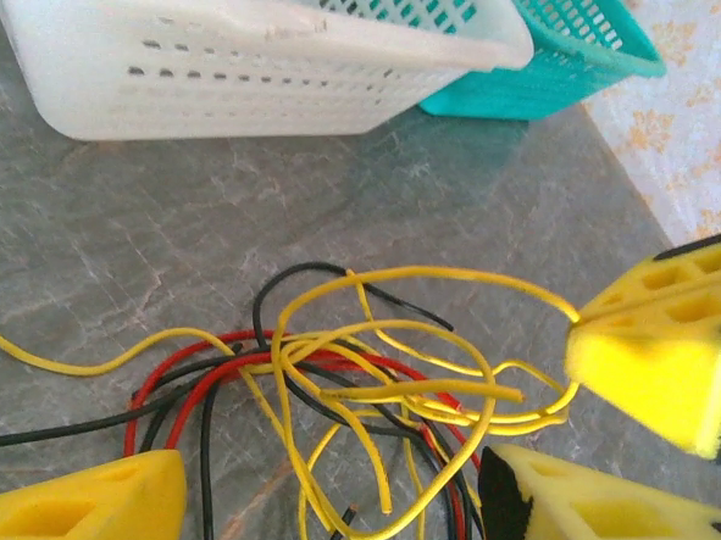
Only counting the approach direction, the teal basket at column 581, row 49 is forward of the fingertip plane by eleven inches.
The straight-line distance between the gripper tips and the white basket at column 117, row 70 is six inches.
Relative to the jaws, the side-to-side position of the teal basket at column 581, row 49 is six inches right.
